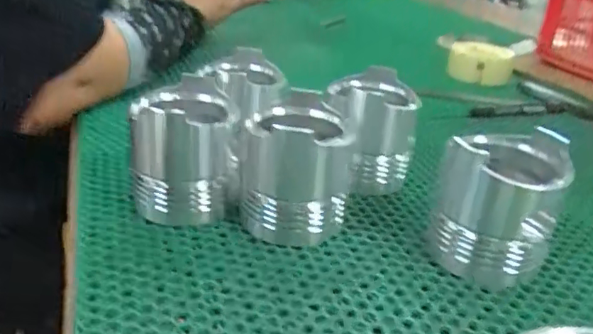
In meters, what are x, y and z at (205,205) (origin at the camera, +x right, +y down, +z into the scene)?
(-0.071, 0.030, 0.421)

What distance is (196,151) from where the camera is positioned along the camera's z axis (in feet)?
1.404

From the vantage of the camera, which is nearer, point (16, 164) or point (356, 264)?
point (356, 264)

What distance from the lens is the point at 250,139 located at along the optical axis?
425mm

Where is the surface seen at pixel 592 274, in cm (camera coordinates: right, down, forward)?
(22.3, 8.1, 40.6)

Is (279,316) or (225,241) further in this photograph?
(225,241)

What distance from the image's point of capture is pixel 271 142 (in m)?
0.392

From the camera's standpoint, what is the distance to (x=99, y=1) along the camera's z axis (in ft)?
2.295

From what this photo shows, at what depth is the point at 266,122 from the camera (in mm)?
439

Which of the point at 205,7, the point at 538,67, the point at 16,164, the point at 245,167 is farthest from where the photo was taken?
the point at 538,67

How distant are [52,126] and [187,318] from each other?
0.352m

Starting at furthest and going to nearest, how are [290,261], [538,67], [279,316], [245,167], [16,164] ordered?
[538,67] > [16,164] > [245,167] > [290,261] > [279,316]

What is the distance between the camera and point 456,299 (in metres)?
0.369

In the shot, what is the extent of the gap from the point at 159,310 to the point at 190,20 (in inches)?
18.25

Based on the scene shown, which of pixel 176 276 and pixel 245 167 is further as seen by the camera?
pixel 245 167

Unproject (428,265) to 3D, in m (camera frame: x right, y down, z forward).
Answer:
(0.097, 0.073, 0.400)

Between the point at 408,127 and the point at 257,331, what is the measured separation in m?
0.238

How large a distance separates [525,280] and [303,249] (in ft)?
0.524

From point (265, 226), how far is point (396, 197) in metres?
0.142

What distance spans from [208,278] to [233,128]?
114 mm

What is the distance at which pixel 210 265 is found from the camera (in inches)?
15.09

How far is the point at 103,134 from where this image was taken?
0.560m

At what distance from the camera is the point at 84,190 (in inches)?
19.13
